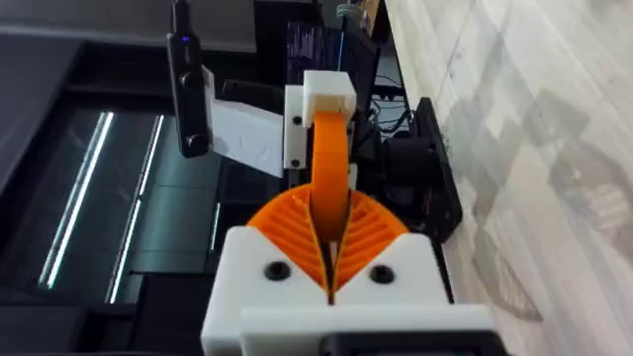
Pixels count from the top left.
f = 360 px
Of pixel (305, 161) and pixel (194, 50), pixel (305, 161) is lower.
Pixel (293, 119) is 19 cm above the table.
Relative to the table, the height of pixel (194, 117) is 29 cm.
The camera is 19 cm above the table.
